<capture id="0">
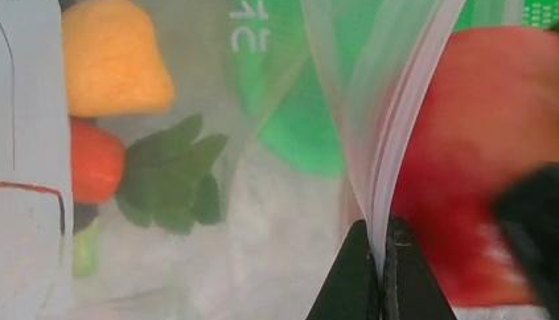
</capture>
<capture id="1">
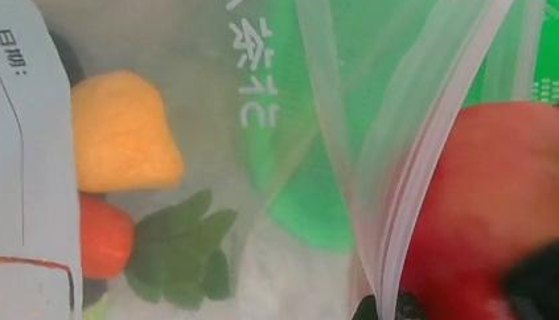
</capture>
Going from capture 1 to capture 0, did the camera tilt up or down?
Down

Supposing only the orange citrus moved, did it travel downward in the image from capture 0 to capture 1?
Yes

